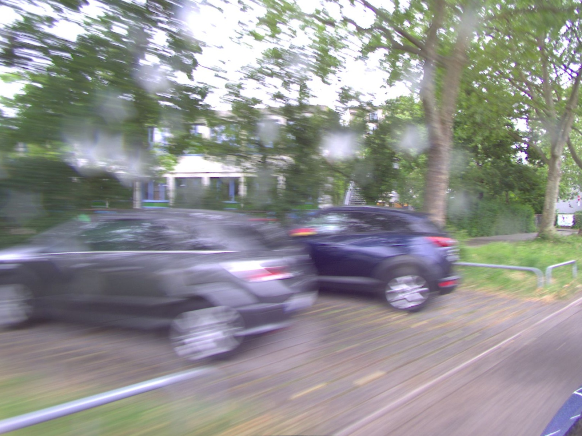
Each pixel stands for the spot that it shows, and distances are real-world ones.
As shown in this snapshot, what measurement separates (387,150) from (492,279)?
782 centimetres

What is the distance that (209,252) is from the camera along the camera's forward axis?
3.51 meters

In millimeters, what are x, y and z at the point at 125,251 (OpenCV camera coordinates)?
(-1701, 331, 3741)

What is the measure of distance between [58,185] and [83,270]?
14.3 feet

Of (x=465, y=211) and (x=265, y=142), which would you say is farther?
(x=465, y=211)

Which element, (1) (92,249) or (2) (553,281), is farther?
(2) (553,281)

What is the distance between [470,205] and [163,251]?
18.9 metres

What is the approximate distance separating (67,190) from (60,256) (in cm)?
412

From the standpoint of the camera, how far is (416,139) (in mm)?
14383

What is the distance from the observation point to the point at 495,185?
2151 cm

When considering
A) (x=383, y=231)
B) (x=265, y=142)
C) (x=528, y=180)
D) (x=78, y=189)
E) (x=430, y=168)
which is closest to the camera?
(x=383, y=231)

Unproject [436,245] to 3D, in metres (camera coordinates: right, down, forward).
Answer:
(2.13, 0.39, 5.25)

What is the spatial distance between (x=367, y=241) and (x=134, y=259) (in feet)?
10.8

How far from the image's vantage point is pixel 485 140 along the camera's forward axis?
2345 cm

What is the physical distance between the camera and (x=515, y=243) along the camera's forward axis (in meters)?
15.5

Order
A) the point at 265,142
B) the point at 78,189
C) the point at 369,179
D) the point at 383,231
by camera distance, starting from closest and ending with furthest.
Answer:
the point at 383,231 → the point at 78,189 → the point at 265,142 → the point at 369,179

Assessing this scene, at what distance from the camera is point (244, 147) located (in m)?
11.6

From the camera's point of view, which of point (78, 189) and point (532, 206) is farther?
point (532, 206)

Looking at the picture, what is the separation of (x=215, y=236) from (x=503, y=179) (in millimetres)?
23339

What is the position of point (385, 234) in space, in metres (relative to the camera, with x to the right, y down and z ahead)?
(1.44, 0.23, 5.44)

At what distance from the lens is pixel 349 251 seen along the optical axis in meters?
5.54

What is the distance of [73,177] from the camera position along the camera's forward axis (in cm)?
742

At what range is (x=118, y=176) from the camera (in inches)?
329
